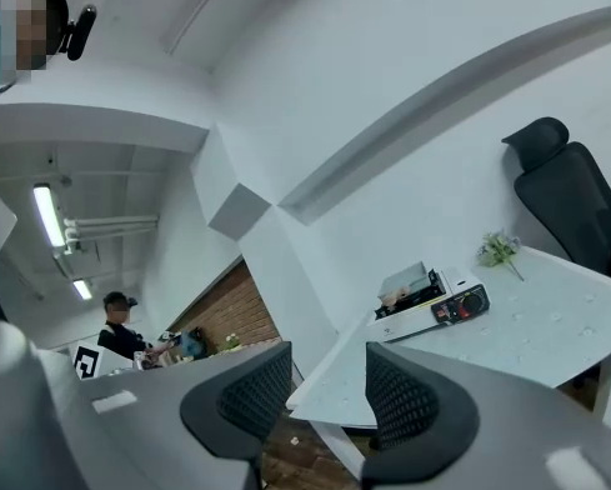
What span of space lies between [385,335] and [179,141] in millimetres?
1504

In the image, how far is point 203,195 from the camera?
1.148 metres

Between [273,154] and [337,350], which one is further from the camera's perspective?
[273,154]

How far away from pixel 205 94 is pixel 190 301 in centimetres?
215.4

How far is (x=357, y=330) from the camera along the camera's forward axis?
69.9 centimetres

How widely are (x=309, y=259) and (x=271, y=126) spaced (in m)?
0.782

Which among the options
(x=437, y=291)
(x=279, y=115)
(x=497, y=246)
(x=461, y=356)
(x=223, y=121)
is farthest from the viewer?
(x=223, y=121)

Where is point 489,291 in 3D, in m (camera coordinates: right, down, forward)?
(0.502, 0.127, 0.373)

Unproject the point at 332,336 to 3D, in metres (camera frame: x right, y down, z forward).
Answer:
(0.130, 0.453, 0.863)

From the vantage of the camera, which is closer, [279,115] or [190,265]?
[279,115]

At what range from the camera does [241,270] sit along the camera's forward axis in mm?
1601

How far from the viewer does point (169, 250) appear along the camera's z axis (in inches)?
91.94

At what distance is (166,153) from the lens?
209.5 centimetres

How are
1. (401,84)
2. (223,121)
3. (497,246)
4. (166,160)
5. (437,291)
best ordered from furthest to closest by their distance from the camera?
(166,160), (223,121), (401,84), (497,246), (437,291)

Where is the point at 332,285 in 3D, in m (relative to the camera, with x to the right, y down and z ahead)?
(0.147, 0.220, 0.999)

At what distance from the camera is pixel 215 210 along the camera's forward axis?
105.5 cm

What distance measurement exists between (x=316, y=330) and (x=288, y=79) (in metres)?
1.408

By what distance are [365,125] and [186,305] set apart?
8.699 ft

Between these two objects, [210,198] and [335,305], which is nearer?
[335,305]

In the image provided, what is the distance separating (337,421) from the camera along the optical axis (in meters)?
0.275

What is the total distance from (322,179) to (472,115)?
0.783 m

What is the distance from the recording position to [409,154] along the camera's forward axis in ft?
2.409

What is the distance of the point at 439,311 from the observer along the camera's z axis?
369 mm
